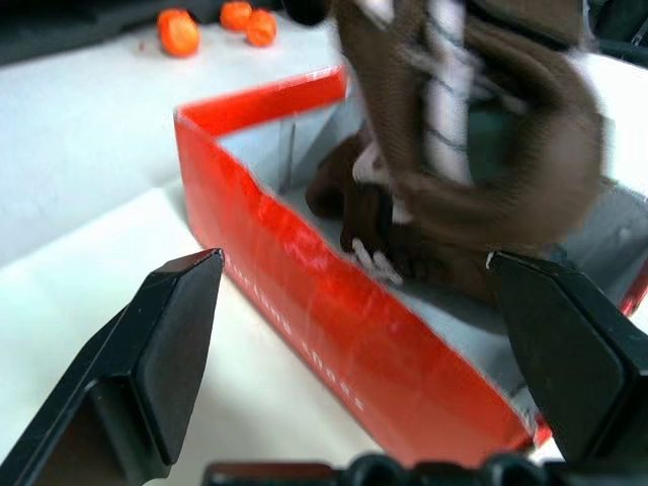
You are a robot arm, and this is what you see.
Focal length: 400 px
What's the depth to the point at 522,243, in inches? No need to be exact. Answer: 4 inches
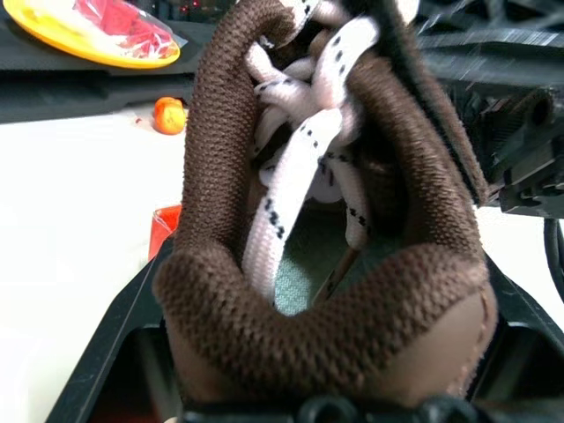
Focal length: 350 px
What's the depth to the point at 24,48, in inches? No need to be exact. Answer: 13 inches
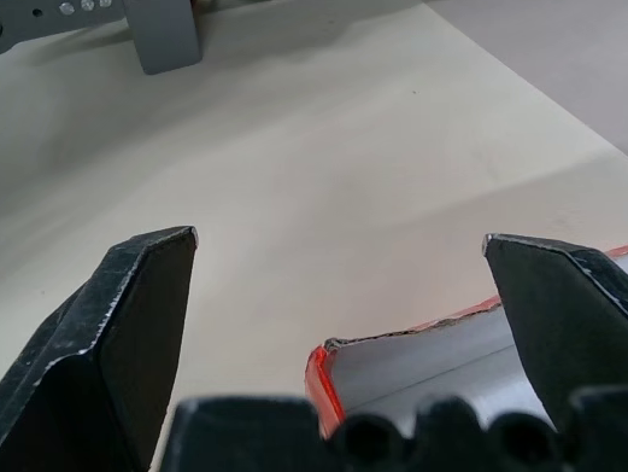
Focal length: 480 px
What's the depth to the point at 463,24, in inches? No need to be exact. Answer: 14 inches
